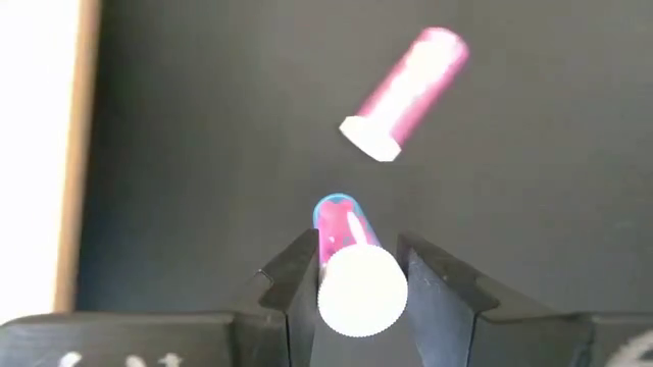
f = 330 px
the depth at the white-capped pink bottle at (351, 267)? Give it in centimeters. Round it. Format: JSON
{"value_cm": 9}

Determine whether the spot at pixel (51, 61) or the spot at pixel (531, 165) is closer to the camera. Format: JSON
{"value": "spot at pixel (51, 61)"}

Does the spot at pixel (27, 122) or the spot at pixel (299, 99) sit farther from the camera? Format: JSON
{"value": "spot at pixel (299, 99)"}

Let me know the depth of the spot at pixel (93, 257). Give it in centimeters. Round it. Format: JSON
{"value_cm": 17}

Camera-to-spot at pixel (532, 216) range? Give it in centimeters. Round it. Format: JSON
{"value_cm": 19}

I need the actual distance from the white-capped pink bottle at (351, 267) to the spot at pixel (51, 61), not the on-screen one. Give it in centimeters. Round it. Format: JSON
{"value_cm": 12}

